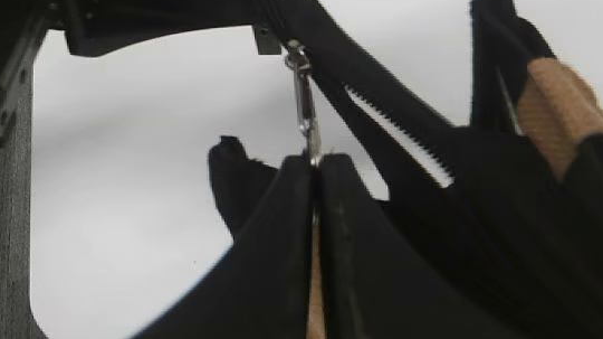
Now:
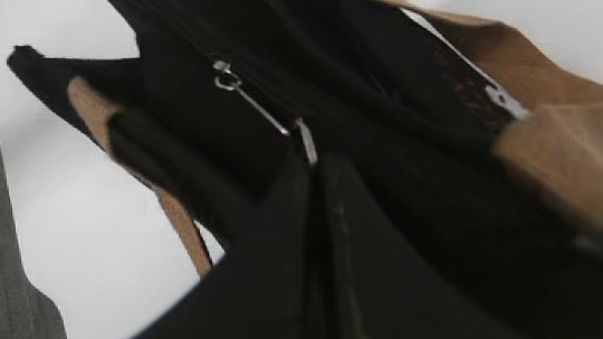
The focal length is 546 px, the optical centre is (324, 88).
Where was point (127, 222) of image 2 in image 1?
[185, 273]
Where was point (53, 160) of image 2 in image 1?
[107, 169]
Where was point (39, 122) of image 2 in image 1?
[99, 120]
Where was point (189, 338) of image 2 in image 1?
on the gripper
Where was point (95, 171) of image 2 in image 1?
[156, 200]
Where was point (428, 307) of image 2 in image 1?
on the gripper
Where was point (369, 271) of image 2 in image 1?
on the gripper
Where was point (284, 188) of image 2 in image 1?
on the gripper
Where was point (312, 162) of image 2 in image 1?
on the gripper
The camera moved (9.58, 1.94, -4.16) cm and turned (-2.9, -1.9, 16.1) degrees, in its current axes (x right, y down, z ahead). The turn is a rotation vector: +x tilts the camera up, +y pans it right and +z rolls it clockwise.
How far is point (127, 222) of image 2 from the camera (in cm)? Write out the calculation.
Same point in image 1: (185, 273)
Lens distortion: small
With the camera's turn undone = (185, 273) rotated by (2.9, 1.9, -16.1) degrees = (258, 270)
Disparity in x = 258 - 127 = 131 px
Pixels from centre = 258 - 324 = -66 px
Depth = (focal length * move right - pixels from centre * move ahead) / disparity = (546 * 9.58 - (-66) * (-4.16)) / 131 = (5230.68 - 274.56) / 131 = 4956.12 / 131 = 37.8 cm
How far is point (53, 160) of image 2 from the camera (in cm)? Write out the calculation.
Same point in image 1: (107, 169)
Lens distortion: small
With the camera's turn undone = (107, 169) rotated by (2.9, 1.9, -16.1) degrees = (156, 194)
Disparity in x = 156 - 53 = 103 px
Pixels from centre = 156 - 324 = -168 px
Depth = (focal length * move right - pixels from centre * move ahead) / disparity = (546 * 9.58 - (-168) * (-4.16)) / 103 = (5230.68 - 698.88) / 103 = 4531.8 / 103 = 44.0 cm
